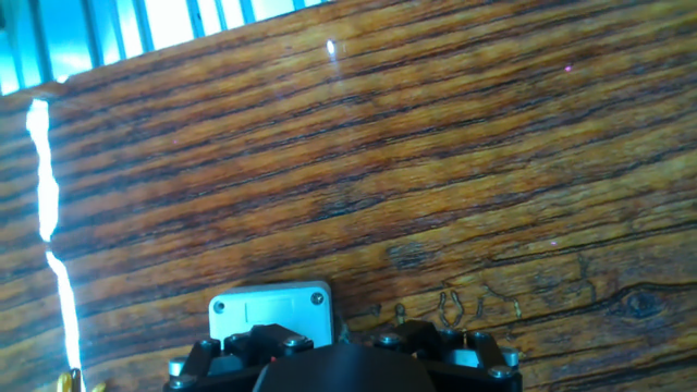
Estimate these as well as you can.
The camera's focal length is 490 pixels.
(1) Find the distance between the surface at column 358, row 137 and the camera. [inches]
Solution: 14.4
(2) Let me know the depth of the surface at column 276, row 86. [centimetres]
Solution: 36.9
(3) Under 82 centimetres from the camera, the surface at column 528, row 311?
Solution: Yes.
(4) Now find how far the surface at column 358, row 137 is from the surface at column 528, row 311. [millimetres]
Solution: 177
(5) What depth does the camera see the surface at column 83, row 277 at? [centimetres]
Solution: 35.9
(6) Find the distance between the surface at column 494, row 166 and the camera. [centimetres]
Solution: 36.5
